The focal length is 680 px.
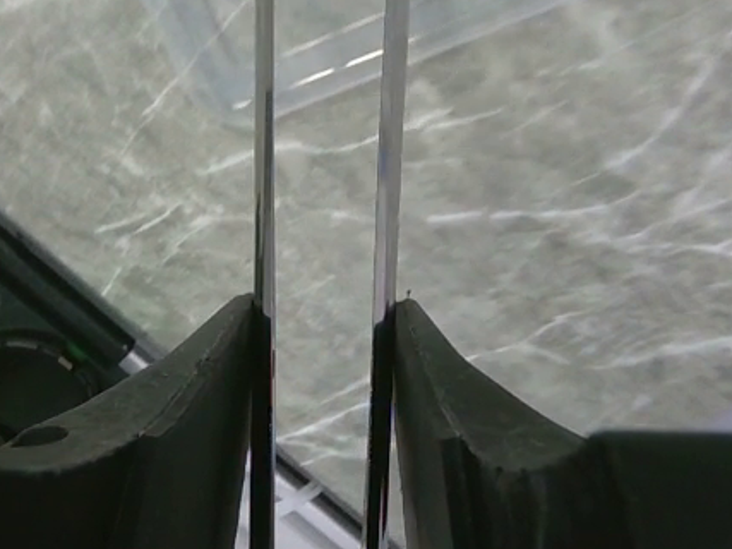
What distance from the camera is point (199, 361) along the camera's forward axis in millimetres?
105

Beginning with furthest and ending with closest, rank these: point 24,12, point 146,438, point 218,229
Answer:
point 218,229
point 24,12
point 146,438

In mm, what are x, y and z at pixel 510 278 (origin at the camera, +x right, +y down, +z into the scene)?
(68, 2, 324)

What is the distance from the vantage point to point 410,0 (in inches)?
10.40

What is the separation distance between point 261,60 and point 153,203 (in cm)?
8.0

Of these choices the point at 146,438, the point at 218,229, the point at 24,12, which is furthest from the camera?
the point at 218,229

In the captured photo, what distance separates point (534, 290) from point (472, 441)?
26.3 centimetres

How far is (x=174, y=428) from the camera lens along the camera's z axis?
8.1 cm

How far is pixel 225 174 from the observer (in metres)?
0.291

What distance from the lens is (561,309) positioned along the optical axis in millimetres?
333

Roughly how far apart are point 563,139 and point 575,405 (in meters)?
0.145

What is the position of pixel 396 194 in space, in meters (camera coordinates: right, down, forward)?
(0.014, -0.036, 0.301)

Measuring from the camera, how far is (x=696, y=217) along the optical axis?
316mm

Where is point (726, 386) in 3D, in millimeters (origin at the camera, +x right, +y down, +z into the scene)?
(189, 59, 361)

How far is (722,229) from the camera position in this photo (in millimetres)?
320

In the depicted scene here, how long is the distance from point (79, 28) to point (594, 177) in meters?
0.229

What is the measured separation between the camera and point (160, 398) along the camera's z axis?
0.293 feet

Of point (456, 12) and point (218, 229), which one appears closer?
point (456, 12)

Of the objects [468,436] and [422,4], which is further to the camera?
[422,4]

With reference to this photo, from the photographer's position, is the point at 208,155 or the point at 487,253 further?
the point at 487,253

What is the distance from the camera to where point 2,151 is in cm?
28.1

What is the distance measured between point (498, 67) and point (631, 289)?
0.130 metres

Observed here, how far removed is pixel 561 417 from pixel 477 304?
8.5 centimetres
